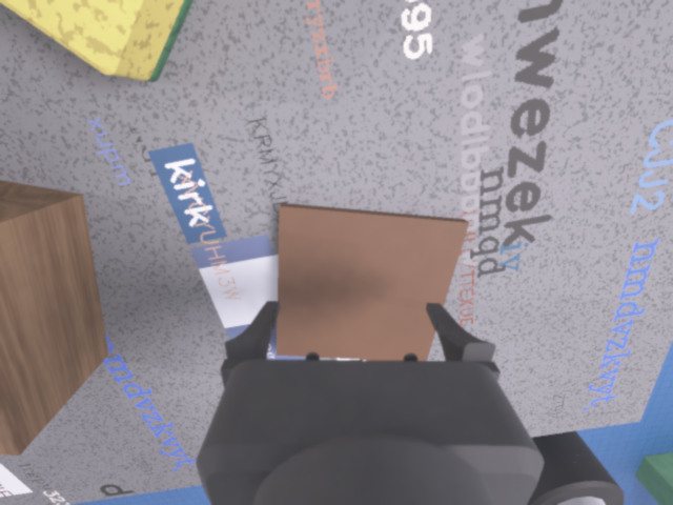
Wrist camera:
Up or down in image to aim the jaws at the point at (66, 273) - up
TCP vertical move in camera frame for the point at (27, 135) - up
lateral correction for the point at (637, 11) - right
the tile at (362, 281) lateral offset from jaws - right 0.7 centimetres
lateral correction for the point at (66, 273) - left 14.5 centimetres
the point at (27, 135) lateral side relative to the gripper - left
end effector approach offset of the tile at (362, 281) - 2.5 centimetres
